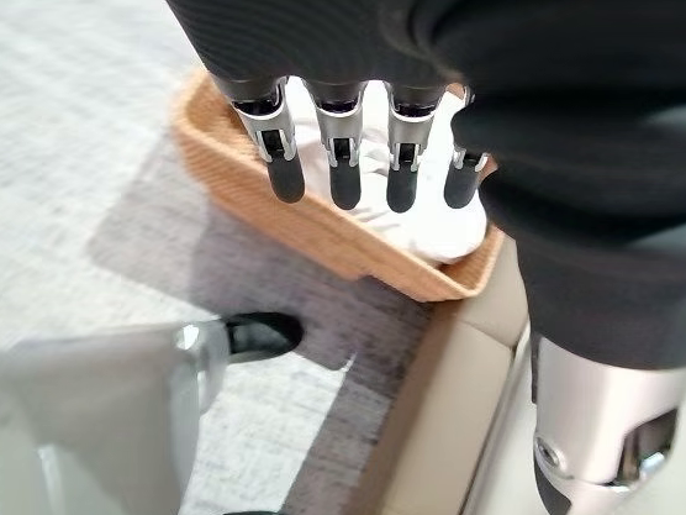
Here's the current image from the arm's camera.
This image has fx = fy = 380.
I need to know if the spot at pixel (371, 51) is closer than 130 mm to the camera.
Yes
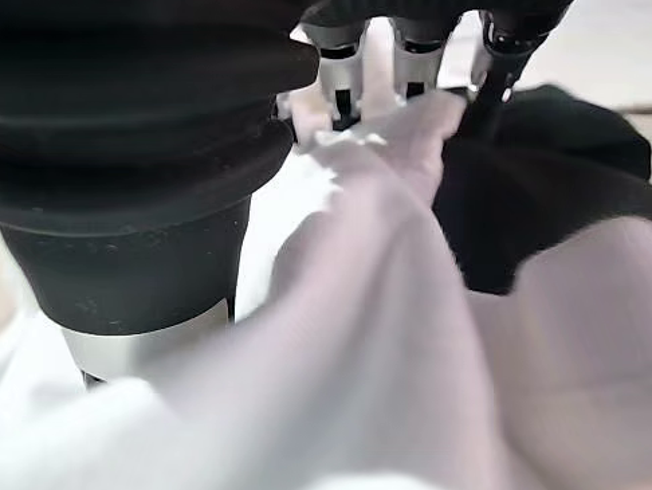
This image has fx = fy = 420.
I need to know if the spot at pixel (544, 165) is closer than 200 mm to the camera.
Yes
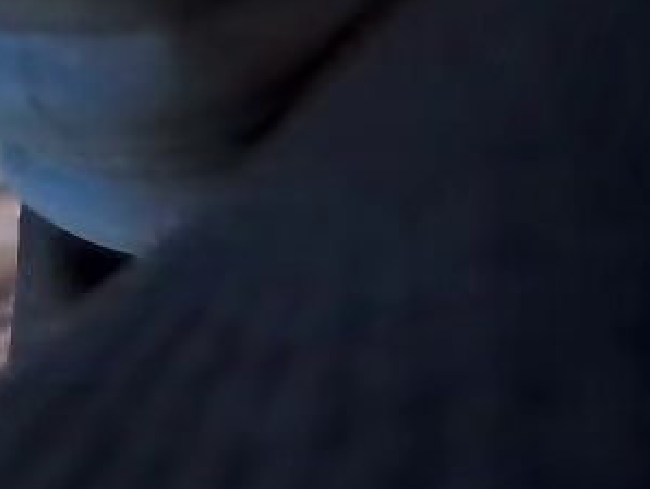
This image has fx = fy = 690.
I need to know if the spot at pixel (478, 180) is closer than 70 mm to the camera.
Yes
